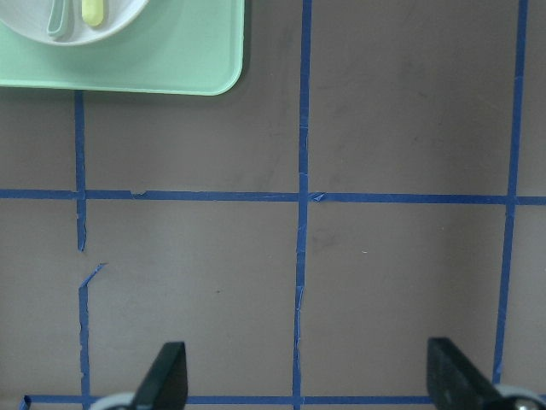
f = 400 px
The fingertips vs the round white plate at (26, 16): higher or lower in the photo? lower
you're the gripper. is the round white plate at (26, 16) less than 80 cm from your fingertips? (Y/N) Y
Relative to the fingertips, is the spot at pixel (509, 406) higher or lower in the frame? lower
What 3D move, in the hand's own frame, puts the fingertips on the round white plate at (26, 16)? 27.4 cm to the left, 22.8 cm up and 27.1 cm forward
